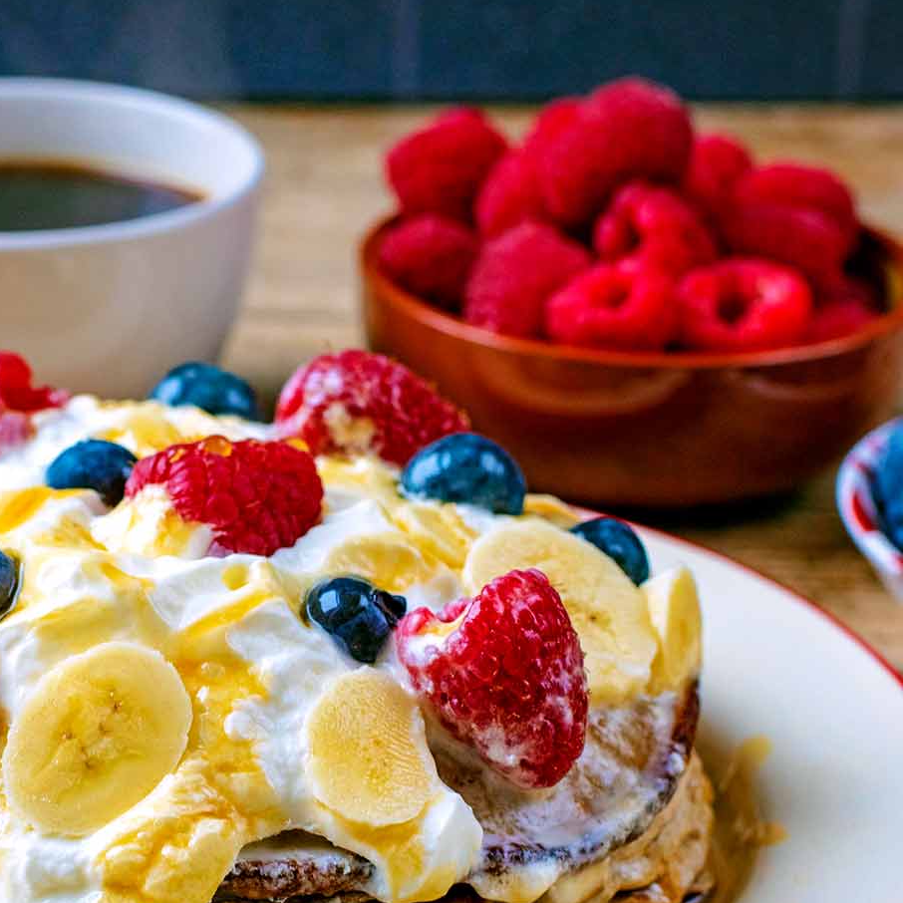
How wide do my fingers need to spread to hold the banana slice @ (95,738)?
2.5 cm
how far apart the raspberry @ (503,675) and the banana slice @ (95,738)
4.9 cm
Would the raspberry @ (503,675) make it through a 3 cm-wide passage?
yes
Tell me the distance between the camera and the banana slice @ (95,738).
35.9 cm
